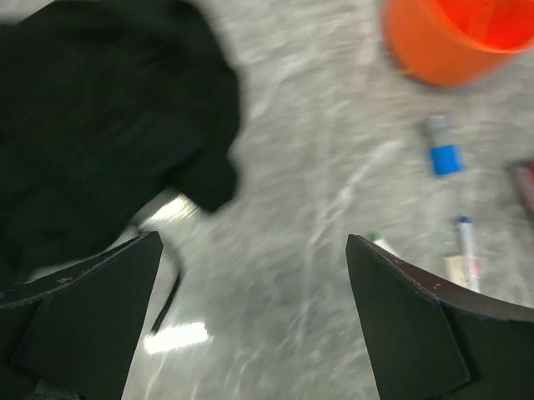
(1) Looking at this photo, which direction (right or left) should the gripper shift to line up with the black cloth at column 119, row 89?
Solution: left
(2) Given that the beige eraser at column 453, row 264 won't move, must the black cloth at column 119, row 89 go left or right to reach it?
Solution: right
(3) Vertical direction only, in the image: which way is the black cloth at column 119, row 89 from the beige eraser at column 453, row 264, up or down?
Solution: up
